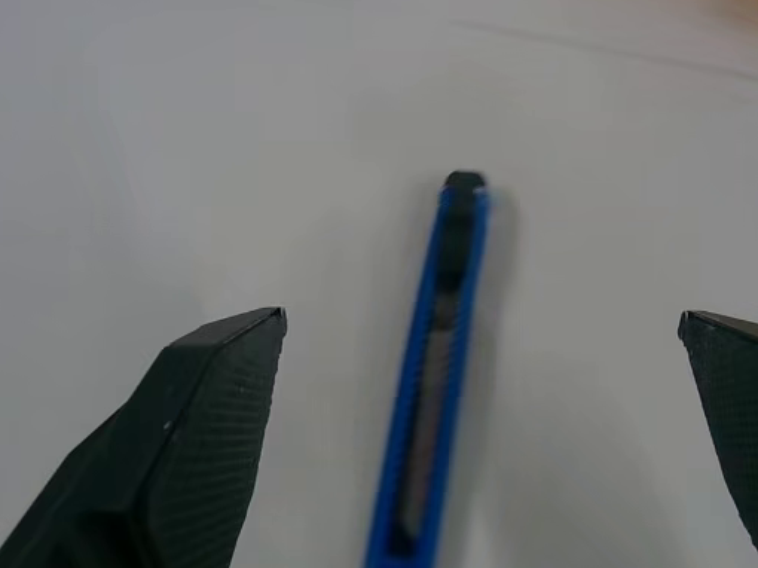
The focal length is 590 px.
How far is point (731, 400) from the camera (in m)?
0.09
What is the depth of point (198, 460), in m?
0.07
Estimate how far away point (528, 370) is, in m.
0.15
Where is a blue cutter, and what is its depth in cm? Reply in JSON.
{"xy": [407, 515], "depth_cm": 12.9}
